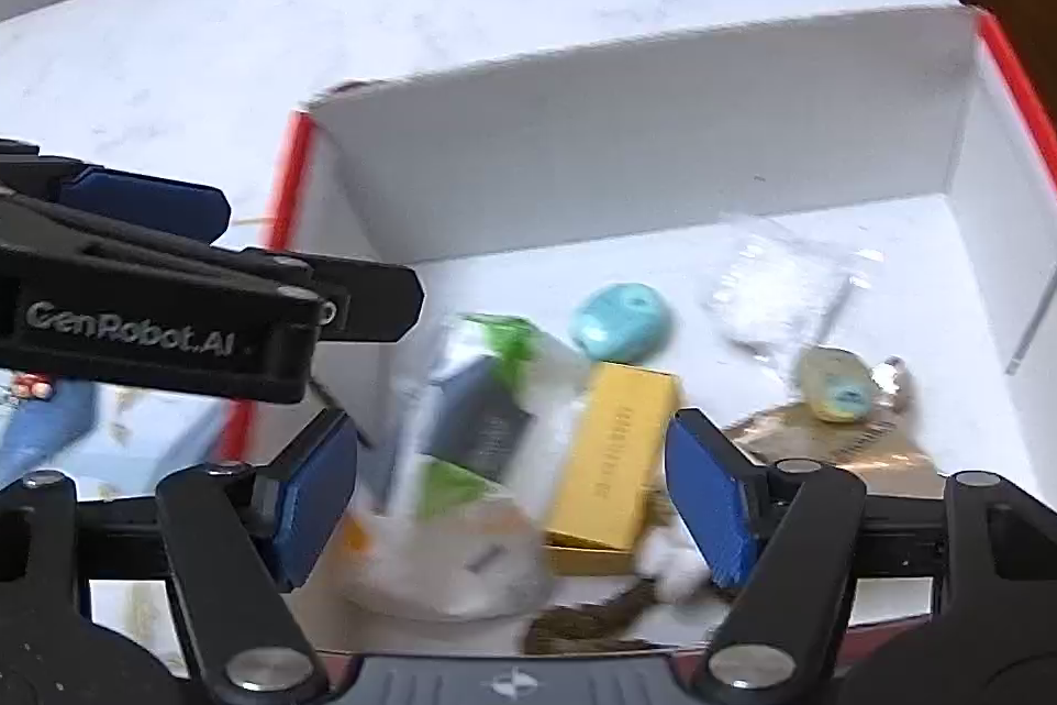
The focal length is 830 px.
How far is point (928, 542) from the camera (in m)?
0.079
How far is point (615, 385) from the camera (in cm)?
29.9
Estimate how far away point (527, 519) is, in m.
0.279
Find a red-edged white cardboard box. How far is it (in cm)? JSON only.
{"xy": [1005, 184], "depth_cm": 27.5}
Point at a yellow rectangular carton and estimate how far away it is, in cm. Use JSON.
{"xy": [611, 462], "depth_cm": 28.0}
